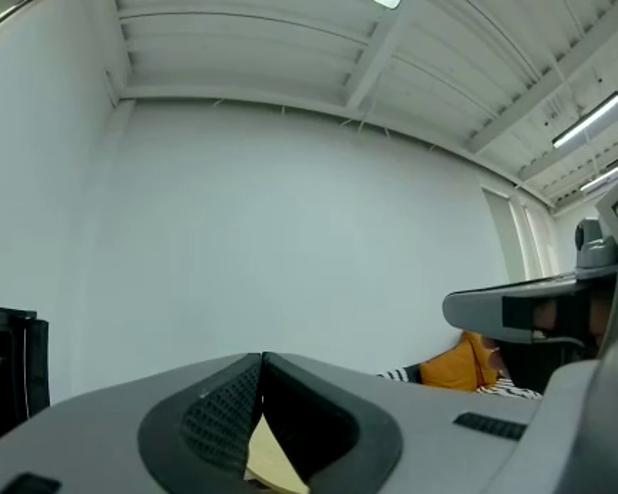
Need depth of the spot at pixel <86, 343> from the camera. 75.7 centimetres
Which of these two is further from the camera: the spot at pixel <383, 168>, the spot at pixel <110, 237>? The spot at pixel <383, 168>
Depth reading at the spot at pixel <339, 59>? 158.9 centimetres
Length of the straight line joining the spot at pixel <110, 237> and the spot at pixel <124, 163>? 58.4 centimetres
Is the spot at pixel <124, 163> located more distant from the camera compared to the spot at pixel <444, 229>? No
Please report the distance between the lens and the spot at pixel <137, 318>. 94.0 centimetres
